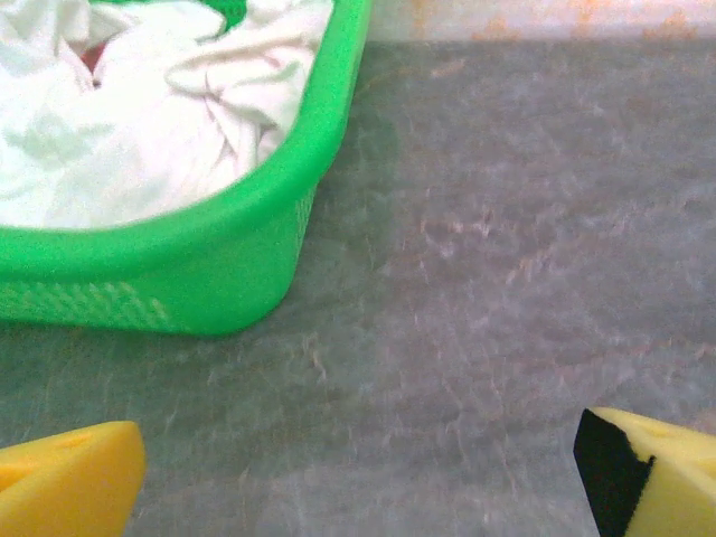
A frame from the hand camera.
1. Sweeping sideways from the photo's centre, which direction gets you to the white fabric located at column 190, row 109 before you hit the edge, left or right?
left
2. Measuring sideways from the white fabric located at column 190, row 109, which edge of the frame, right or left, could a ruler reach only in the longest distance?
right
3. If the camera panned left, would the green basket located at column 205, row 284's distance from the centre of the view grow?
no
